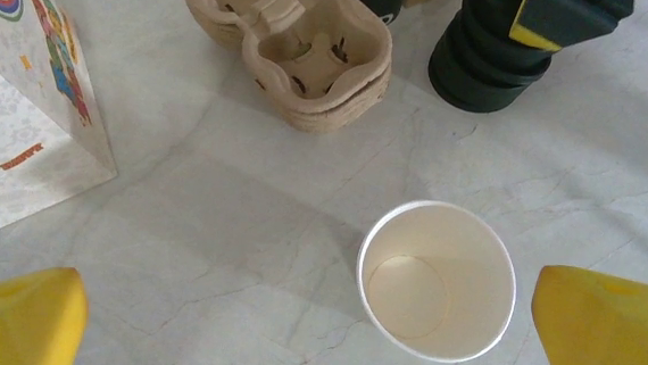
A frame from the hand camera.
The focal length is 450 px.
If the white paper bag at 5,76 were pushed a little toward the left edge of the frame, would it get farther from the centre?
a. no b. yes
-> b
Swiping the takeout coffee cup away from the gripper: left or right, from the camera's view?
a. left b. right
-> b
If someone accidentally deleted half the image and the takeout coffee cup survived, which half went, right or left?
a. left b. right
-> a
